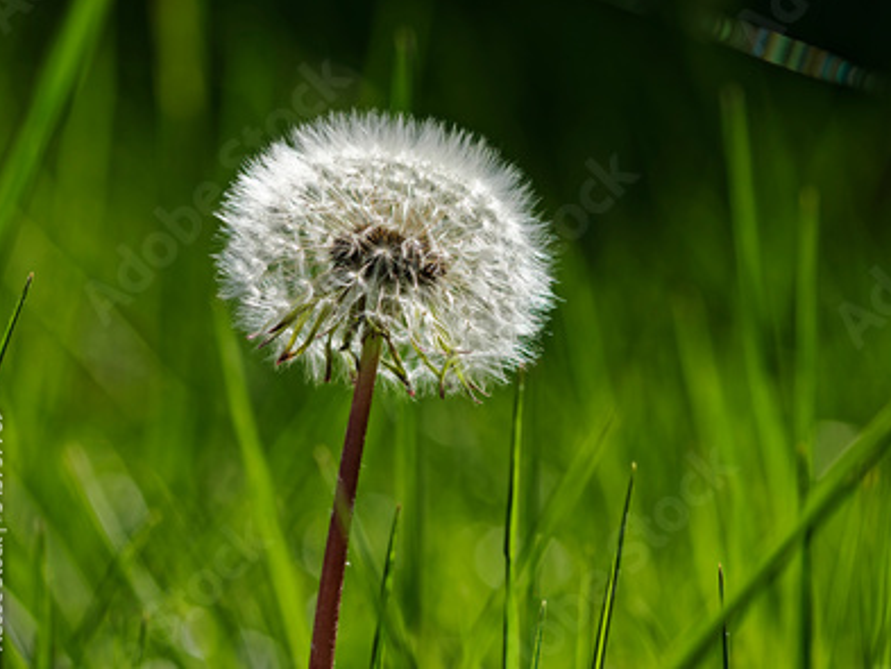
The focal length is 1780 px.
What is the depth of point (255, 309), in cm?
23.3
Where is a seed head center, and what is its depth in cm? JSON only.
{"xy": [388, 257], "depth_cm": 22.6}
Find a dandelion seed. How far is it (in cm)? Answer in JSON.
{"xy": [388, 252], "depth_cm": 22.6}
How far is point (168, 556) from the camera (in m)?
0.287
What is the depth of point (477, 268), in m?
0.239
